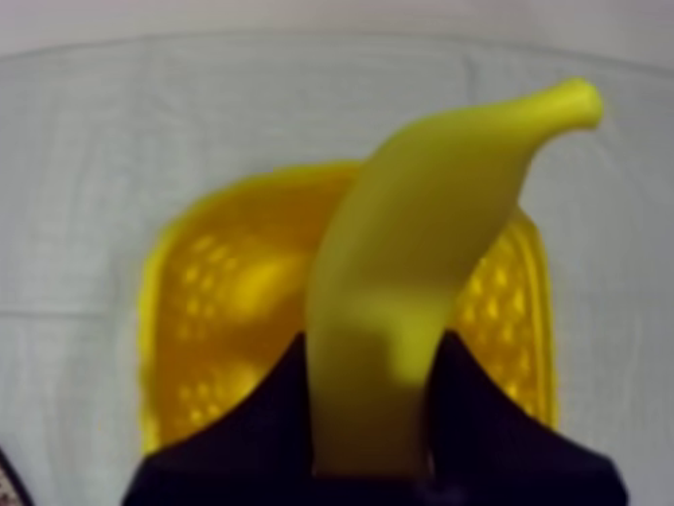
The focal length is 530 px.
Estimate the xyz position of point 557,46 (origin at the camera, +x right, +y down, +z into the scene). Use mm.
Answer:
(166, -160, 354)

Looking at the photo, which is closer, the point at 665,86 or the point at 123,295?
the point at 123,295

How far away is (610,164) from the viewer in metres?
0.342

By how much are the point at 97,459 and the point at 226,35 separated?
0.294 m

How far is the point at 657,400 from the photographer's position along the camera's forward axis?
1.034 ft

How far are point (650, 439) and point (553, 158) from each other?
0.714 ft

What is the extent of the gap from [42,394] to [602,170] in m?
0.415

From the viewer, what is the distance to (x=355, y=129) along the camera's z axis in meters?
0.331

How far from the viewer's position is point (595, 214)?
33.4 centimetres

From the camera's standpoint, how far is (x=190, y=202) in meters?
0.318

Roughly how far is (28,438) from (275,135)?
25.9 centimetres

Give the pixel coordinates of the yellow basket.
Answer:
(198,311)

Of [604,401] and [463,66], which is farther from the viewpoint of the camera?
[463,66]

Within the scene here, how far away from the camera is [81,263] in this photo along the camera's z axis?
12.12 inches

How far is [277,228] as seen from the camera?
0.800 feet

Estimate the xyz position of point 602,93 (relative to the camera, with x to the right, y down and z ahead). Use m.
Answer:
(0.201, -0.124, 0.351)

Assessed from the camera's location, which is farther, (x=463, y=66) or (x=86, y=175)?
(x=463, y=66)

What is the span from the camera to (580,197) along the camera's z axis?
33.6cm
